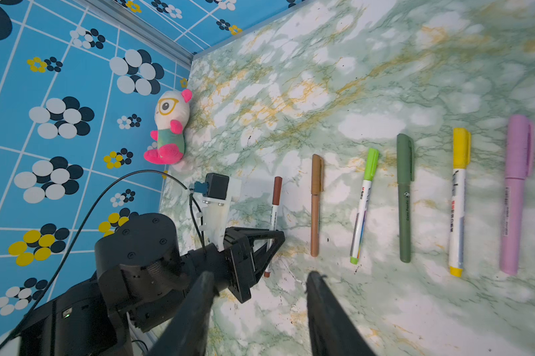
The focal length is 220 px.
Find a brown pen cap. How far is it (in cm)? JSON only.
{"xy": [318, 163], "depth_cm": 33.4}
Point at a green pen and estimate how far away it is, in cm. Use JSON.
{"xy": [404, 142], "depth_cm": 26.5}
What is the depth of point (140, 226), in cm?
23.0
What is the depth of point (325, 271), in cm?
30.4
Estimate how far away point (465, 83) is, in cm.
24.9
